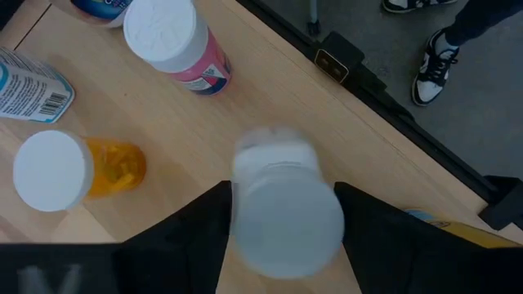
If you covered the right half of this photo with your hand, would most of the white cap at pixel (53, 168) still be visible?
Yes
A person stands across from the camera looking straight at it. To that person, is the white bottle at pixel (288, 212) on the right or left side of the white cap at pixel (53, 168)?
Left
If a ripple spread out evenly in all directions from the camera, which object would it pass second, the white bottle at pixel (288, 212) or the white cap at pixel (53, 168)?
The white cap
